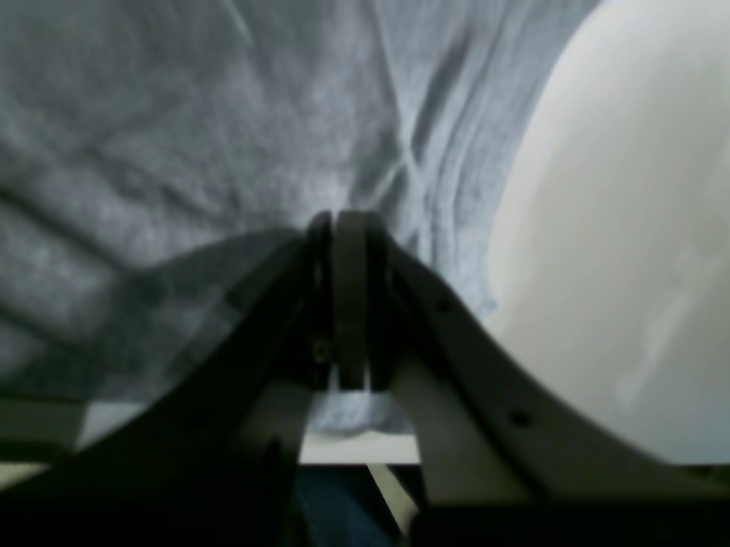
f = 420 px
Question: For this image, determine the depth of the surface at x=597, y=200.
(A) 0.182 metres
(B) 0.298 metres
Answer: A

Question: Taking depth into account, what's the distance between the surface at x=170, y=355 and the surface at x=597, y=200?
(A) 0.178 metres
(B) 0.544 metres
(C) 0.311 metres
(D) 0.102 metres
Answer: A

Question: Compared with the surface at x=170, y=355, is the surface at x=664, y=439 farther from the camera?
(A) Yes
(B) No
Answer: A

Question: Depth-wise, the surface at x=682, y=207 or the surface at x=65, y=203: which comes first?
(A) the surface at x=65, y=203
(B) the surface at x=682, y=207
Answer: A

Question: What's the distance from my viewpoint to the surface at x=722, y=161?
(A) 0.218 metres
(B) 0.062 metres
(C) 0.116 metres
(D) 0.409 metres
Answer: A

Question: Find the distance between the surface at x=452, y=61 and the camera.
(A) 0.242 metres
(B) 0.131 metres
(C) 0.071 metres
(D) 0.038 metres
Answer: B

